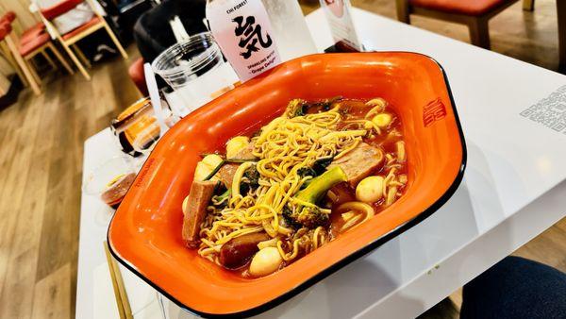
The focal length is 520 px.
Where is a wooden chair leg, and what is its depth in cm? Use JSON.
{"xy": [22, 64], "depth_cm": 267.6}
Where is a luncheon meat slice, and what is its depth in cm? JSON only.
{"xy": [196, 210], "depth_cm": 47.7}
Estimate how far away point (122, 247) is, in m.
0.443
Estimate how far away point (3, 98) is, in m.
2.832
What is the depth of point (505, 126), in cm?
48.5
